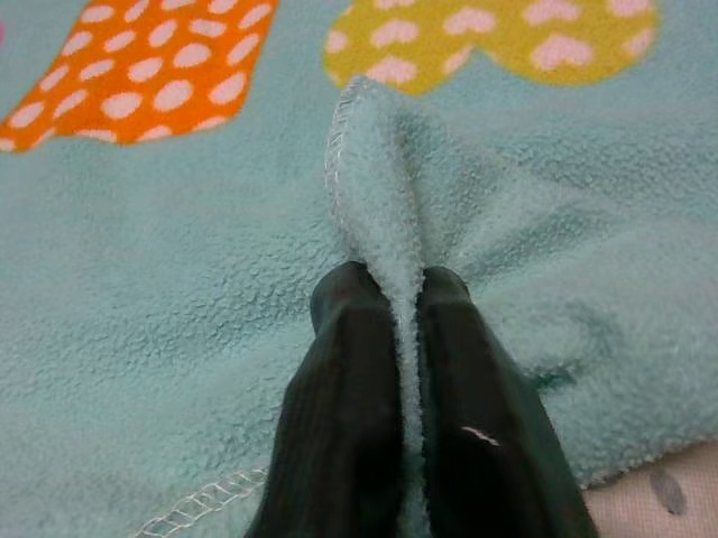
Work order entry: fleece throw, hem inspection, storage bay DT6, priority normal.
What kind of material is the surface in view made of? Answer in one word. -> Fabric
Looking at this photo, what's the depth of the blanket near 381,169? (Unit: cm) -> 9.9 cm
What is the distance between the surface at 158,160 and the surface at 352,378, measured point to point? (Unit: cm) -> 11.7 cm
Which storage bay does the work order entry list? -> Bay DT6
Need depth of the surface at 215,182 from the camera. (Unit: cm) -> 13.5 cm
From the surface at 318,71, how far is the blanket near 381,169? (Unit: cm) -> 6.7 cm
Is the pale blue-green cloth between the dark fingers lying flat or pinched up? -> Pinched up
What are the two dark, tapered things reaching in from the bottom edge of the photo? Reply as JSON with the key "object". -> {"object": "gripper fingers"}
